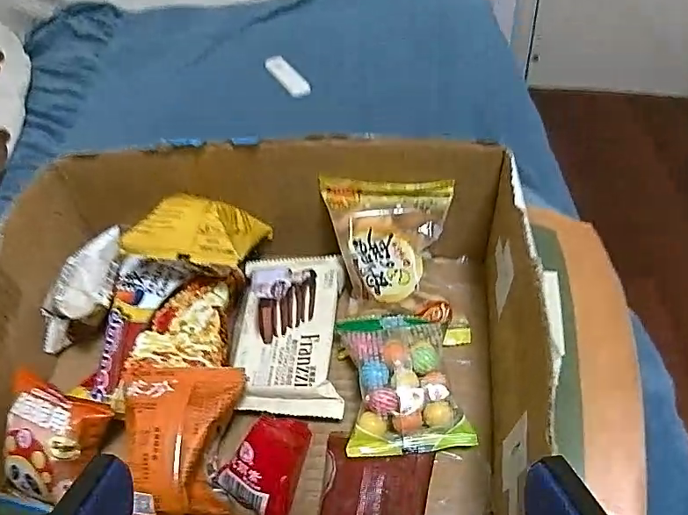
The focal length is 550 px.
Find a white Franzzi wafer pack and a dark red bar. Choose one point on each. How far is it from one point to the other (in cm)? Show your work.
White Franzzi wafer pack: pixel (292, 336), depth ~ 35.1 cm
Dark red bar: pixel (375, 498), depth ~ 29.1 cm
Offset across the image ~ 10.2 cm
Depth offset = 35.1 - 29.1 = 6.0 cm
Straight-line distance = sqrt(offset across the image**2 + depth offset**2) = sqrt(10.2**2 + 6.0**2) = 11.8 cm
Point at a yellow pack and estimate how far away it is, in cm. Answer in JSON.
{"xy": [191, 231], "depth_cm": 34.3}
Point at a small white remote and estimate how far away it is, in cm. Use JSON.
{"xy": [289, 75], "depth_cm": 116.8}
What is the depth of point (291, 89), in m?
1.14
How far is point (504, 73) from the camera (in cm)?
111.4
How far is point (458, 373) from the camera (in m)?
0.35
